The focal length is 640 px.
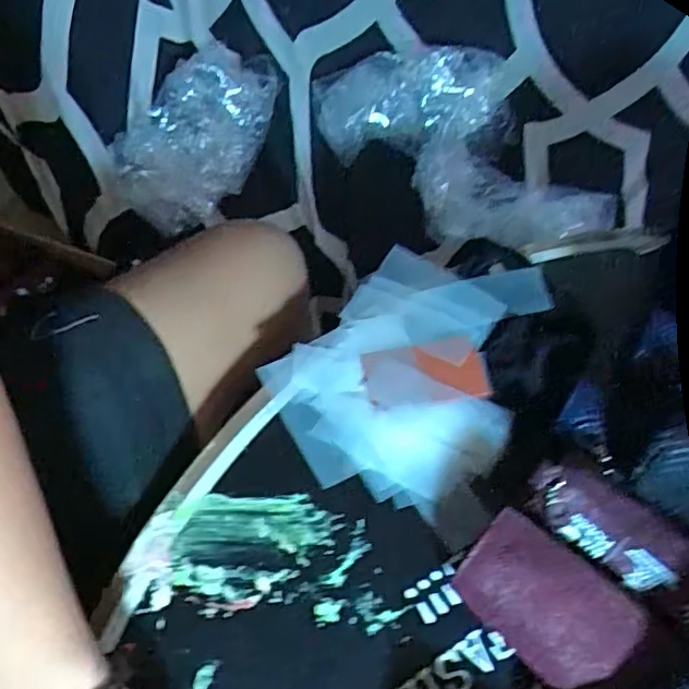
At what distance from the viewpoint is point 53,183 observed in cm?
102.2

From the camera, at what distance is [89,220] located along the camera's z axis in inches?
37.03

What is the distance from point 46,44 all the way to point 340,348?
3.222 feet

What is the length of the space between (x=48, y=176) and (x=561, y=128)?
0.826 meters

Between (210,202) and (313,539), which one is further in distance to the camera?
(210,202)

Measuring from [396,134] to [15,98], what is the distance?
57.9 centimetres

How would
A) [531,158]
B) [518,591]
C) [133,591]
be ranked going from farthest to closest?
1. [531,158]
2. [133,591]
3. [518,591]

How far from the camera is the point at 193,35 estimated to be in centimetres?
107.3

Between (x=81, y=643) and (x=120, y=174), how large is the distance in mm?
709

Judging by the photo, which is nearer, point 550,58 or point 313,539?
point 313,539

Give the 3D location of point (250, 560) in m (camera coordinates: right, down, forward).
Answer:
(-0.058, 0.133, 0.396)

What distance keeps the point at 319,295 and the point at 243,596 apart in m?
0.596

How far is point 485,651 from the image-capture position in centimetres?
37.4

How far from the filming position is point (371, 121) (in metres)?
0.949

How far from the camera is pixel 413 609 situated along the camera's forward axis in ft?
1.261

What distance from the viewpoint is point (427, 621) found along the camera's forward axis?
1.252 ft

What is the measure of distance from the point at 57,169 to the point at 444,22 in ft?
2.248

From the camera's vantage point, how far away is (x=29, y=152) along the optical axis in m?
1.016

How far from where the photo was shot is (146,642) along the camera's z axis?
367 millimetres

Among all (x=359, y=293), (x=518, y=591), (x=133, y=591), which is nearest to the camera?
(x=518, y=591)

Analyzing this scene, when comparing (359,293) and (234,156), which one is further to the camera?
(234,156)

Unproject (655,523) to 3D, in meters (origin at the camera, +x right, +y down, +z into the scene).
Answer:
(0.175, 0.101, 0.362)

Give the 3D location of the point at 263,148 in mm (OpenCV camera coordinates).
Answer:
(-122, -293, 965)
